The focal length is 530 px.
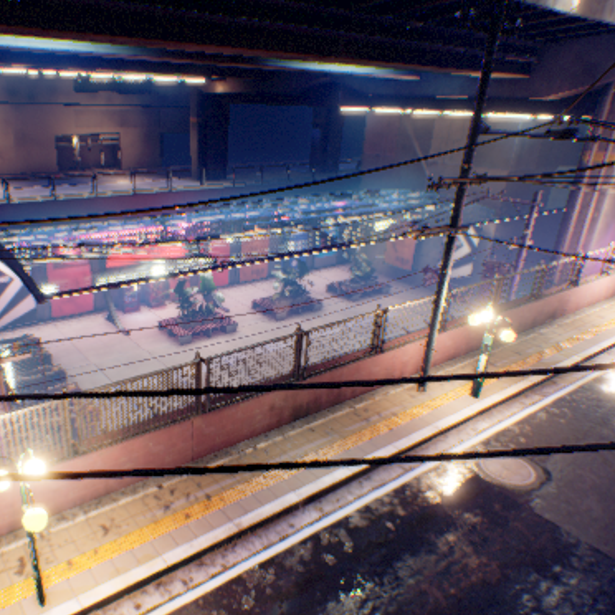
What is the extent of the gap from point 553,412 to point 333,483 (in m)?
6.80

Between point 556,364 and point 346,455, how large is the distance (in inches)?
326

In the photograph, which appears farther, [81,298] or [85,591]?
[81,298]

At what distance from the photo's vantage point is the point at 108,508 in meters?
8.64

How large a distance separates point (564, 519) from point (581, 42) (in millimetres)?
19624

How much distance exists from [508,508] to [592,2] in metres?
16.9

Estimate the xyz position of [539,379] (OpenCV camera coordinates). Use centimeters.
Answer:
(610, 201, 1525)

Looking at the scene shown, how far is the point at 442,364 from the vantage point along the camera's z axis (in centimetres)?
1545

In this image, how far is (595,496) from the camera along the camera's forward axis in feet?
36.1

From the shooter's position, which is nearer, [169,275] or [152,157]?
[169,275]

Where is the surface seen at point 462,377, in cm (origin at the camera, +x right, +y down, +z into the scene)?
(92, 45, 340)

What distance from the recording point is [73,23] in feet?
37.8

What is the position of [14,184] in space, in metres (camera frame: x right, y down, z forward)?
(-24.20, -10.10, 41.13)

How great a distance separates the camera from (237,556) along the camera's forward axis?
327 inches

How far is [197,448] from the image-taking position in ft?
33.1

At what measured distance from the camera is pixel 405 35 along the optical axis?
18.8 m

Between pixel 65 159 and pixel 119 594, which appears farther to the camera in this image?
pixel 65 159

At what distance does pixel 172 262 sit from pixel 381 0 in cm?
2295

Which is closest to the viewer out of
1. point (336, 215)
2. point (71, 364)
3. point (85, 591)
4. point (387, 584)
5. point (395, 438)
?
point (85, 591)

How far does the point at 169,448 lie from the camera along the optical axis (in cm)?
957

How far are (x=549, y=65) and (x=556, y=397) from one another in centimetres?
1533

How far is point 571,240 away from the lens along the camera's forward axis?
979 inches

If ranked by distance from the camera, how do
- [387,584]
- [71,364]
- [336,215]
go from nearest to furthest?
1. [387,584]
2. [71,364]
3. [336,215]
